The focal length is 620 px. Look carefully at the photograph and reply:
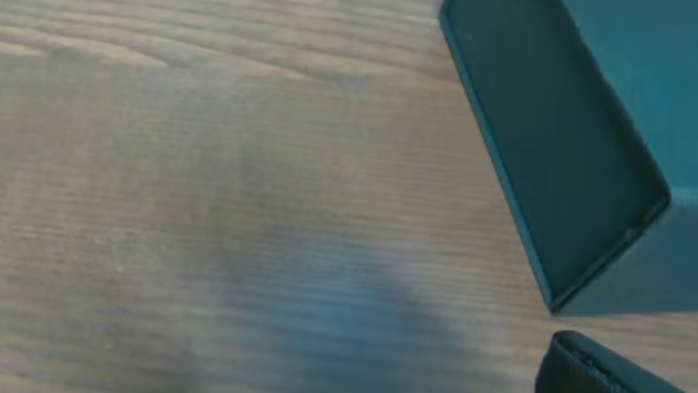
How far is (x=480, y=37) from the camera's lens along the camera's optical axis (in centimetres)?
31.4

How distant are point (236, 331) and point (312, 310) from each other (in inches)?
1.18

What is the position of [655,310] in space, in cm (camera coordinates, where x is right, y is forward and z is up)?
(11.8, 26.7, -4.4)

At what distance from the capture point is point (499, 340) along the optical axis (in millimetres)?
246

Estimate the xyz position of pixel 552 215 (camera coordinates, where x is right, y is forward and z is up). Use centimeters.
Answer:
(7.6, 25.1, -0.6)

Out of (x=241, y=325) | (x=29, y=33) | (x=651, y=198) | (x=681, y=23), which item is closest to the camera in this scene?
(x=651, y=198)

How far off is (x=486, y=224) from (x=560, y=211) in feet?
0.13

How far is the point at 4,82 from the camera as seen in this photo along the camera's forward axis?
26.8 centimetres

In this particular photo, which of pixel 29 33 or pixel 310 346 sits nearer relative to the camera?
pixel 310 346

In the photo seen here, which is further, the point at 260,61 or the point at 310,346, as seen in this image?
the point at 260,61

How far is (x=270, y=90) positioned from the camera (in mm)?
299

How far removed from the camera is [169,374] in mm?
210

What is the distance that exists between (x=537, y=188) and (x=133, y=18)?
0.22m

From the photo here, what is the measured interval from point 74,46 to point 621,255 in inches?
10.05

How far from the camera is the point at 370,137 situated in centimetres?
29.5

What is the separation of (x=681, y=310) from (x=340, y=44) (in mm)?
194

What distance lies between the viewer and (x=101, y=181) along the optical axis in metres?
0.25

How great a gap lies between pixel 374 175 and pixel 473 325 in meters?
0.08

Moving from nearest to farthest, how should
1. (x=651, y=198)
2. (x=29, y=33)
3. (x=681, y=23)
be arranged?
(x=651, y=198) < (x=681, y=23) < (x=29, y=33)

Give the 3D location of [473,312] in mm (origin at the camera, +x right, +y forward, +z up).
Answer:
(46, 251, -44)

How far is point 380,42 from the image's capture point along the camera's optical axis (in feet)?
1.11

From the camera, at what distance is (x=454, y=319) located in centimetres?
24.7
